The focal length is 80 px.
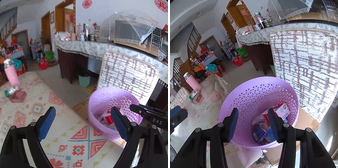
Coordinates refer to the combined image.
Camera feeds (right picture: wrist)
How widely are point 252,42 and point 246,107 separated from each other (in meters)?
1.116

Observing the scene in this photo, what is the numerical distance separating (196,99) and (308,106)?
0.678m

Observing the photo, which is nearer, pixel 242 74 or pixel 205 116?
pixel 205 116

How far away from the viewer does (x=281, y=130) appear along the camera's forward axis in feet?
0.224

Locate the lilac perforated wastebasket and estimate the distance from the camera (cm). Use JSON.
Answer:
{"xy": [241, 95], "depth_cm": 28.2}

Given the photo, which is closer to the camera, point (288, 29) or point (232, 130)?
point (232, 130)

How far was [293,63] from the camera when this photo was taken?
14.09 inches

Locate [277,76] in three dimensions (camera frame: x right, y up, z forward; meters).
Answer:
(0.165, 0.052, 0.534)

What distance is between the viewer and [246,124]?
0.988 feet

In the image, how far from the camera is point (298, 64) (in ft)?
1.091

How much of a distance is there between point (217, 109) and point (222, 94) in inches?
5.60

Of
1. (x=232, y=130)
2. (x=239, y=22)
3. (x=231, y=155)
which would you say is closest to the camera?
(x=232, y=130)

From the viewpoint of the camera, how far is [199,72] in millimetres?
2266

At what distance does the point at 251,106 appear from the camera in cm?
32.1

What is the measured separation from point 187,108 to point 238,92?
1.631ft

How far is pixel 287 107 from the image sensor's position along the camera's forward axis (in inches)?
9.62

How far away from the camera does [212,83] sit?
482mm

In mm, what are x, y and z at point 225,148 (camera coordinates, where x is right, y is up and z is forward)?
(-72, -159, 140)
